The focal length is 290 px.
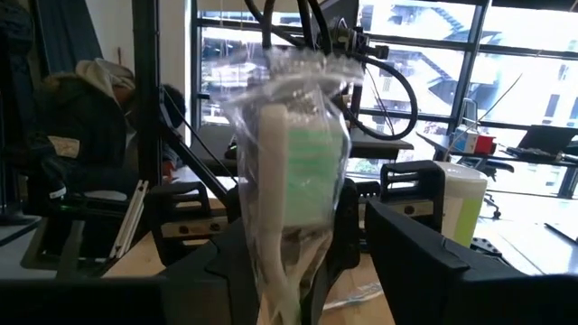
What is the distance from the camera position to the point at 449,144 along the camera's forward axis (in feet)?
7.309

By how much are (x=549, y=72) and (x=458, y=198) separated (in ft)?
12.749

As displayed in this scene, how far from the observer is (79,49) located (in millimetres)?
2378

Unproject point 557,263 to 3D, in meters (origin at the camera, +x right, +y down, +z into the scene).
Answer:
(1.946, 0.748, 2.141)

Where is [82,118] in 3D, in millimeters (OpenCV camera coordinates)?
(-762, -156, 1038)

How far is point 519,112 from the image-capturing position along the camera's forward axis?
3.314 m

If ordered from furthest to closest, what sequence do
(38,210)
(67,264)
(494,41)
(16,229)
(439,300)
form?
(494,41), (16,229), (67,264), (38,210), (439,300)

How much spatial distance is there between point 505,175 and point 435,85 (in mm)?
1298

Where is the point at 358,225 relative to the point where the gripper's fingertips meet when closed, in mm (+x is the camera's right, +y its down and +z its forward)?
(29, 21, 72)

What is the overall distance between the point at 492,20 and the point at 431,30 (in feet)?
2.090

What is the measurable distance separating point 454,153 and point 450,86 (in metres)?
1.551

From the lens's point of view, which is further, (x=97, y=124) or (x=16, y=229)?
(x=16, y=229)

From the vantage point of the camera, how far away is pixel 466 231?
0.467 meters

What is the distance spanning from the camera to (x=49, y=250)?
1097 mm

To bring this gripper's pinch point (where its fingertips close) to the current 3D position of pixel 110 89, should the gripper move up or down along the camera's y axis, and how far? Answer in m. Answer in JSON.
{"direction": "up", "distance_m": 0.306}

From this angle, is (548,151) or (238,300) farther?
(548,151)

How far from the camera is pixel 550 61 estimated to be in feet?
10.359

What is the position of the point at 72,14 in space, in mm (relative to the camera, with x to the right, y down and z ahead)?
(-1800, -1194, 2340)

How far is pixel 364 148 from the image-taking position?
1030 millimetres

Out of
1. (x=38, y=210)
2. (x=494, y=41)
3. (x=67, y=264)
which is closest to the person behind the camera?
(x=38, y=210)

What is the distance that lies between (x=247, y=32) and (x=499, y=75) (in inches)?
113.42

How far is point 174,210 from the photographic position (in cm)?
19.2

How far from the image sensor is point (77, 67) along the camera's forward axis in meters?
1.108

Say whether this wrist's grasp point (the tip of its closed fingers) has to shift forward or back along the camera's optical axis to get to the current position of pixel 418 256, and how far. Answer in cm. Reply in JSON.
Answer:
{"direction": "back", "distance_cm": 3.9}

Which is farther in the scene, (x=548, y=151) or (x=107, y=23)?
(x=107, y=23)

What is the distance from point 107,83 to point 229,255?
4.418 feet

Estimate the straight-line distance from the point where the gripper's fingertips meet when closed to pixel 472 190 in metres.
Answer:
0.427
